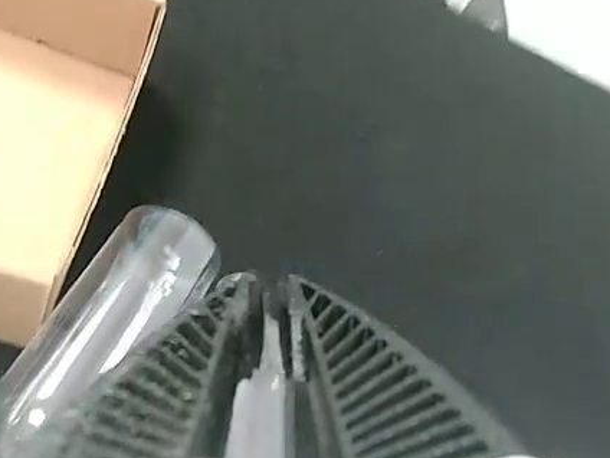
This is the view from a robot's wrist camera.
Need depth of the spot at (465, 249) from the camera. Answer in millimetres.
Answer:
about 339 mm
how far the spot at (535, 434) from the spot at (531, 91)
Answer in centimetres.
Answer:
about 22.9 cm
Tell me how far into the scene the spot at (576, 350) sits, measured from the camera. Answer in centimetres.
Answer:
about 33.8 cm
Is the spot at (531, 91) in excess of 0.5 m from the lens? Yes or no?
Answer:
no
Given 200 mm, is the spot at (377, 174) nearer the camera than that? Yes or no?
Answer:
no
